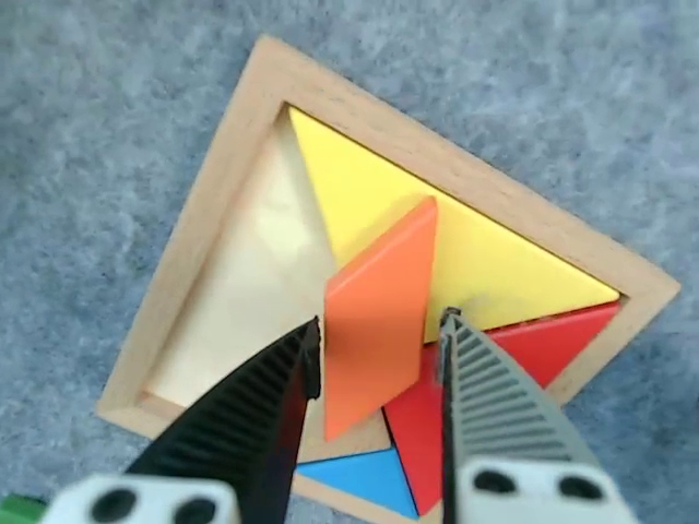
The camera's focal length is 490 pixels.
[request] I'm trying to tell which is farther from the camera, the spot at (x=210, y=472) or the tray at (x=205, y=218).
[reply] The tray at (x=205, y=218).
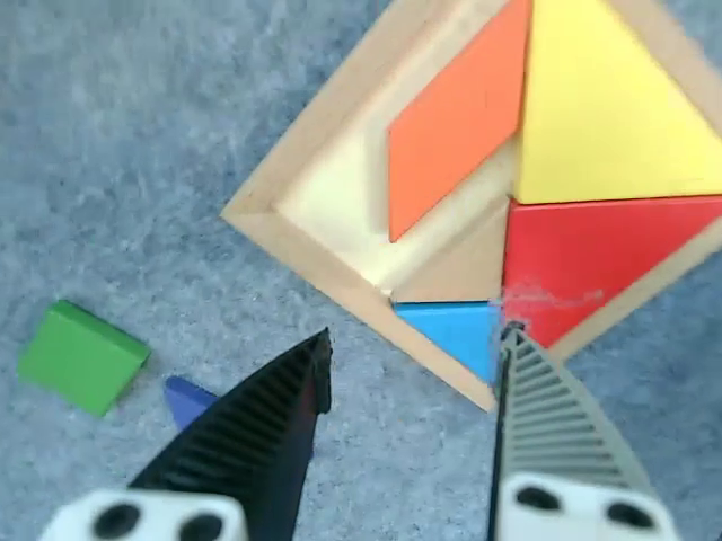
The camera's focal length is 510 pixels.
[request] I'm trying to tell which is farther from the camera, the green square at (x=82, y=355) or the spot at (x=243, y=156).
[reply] The green square at (x=82, y=355).
